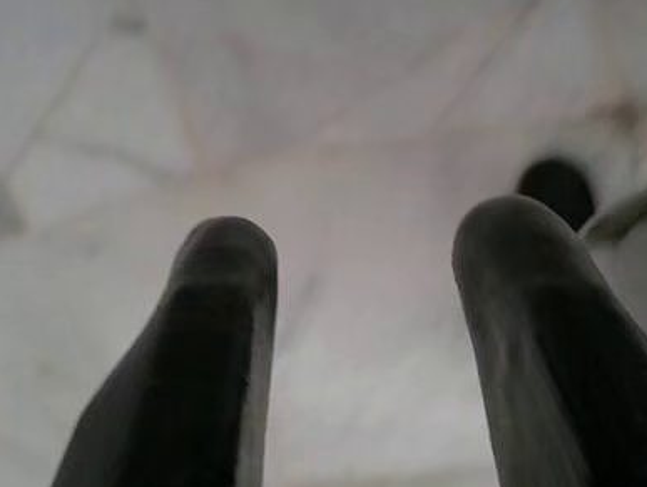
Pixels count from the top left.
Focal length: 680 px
Input: Pixel [489, 101] is how far from the camera?
A: 58.2 cm
B: 6.8 cm
C: 28.4 cm
D: 13.9 cm
Output: A
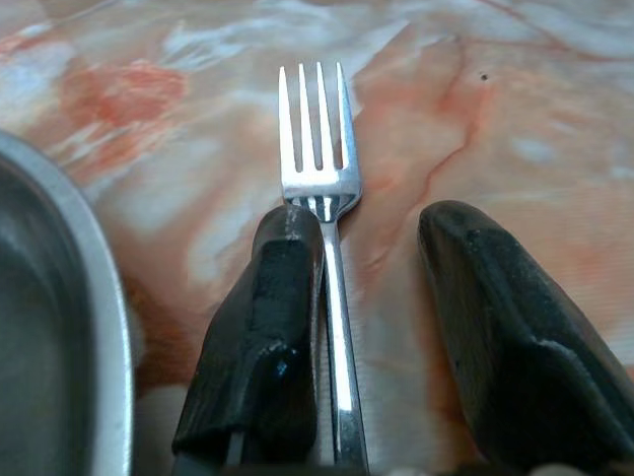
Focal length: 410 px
Input: Pixel [371, 357] is how far from the camera?
A: 9.1 cm
B: 19.0 cm
Output: A
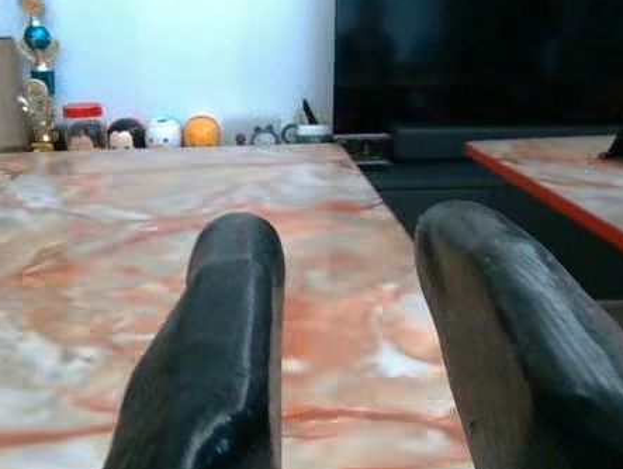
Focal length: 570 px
Input: Pixel [26, 61] is how far from the camera?
A: 41.6 cm
B: 144.6 cm
C: 269.6 cm
D: 77.6 cm
Output: B
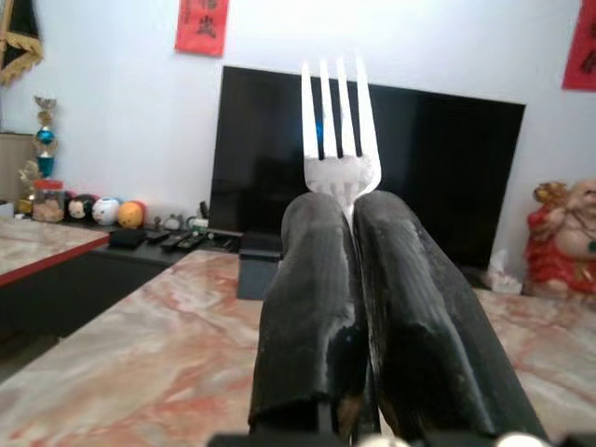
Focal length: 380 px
Input: Pixel [215, 304] is how far from the camera?
A: 94.1 cm
B: 35.3 cm
C: 57.6 cm
D: 153.7 cm
Output: C
